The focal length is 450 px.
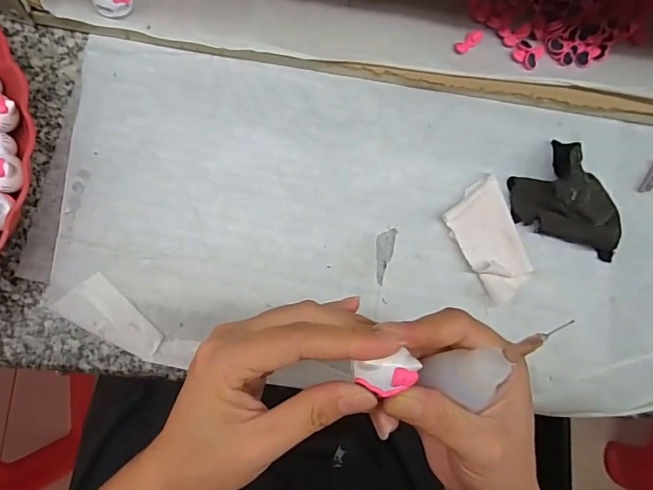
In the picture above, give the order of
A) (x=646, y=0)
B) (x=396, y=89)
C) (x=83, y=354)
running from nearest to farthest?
(x=83, y=354)
(x=396, y=89)
(x=646, y=0)

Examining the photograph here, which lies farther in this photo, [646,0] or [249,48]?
[646,0]

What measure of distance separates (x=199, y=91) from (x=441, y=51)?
0.178 meters

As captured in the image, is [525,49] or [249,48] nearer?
[249,48]

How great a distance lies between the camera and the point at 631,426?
1.183m

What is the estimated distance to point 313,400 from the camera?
0.183 meters

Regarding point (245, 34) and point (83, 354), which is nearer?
point (83, 354)

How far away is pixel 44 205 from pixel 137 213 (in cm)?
6.0

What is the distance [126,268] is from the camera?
0.278 meters

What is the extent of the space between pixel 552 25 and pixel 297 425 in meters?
0.344

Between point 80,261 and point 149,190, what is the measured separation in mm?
63

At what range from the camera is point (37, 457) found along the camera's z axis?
611 millimetres

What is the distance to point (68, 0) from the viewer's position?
0.282m

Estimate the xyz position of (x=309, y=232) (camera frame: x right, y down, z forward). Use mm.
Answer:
(-13, -9, 308)

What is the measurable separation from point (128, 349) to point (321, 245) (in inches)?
5.60

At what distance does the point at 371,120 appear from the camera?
0.331 m

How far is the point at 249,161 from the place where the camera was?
30.7cm

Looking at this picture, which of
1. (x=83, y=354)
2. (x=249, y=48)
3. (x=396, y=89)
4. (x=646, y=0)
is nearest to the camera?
(x=83, y=354)

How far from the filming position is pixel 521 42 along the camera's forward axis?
1.148 ft

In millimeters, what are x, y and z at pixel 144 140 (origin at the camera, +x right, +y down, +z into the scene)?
(-125, -71, 294)

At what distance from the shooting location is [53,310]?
267mm

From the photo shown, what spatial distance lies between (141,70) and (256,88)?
8.1 cm

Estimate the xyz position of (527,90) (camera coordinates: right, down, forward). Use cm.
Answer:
(14.8, -11.5, 34.7)
